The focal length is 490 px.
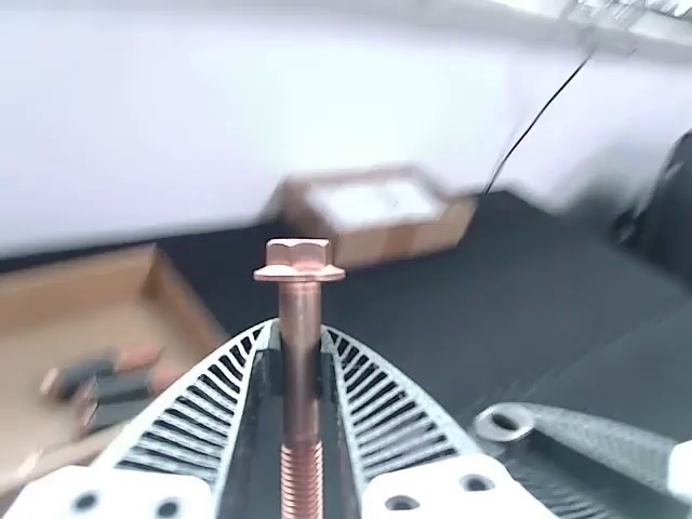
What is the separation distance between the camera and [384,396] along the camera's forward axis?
96 mm

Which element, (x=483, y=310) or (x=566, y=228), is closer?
(x=483, y=310)

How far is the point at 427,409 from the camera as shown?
0.091 metres

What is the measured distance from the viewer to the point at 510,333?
535 mm

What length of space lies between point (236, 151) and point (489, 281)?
345mm

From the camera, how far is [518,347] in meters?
0.516

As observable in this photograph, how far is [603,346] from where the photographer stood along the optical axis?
0.560 m

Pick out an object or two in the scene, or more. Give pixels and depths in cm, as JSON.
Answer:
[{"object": "copper bolt", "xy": [300, 325], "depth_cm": 12.3}]

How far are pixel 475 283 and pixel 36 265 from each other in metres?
0.471

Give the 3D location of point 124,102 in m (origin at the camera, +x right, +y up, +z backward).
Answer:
(-0.192, 0.136, -0.450)

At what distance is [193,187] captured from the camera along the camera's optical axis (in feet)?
1.756

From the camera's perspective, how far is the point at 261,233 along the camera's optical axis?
1.933ft

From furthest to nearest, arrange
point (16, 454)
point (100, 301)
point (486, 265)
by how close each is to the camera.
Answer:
point (486, 265), point (100, 301), point (16, 454)

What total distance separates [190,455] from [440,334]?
1.457ft

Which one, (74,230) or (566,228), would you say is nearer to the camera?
(74,230)

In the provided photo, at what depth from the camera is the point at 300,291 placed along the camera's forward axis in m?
0.122

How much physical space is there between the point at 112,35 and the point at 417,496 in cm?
45.3

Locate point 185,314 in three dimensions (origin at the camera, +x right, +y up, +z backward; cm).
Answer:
(-12.7, -5.2, -41.5)
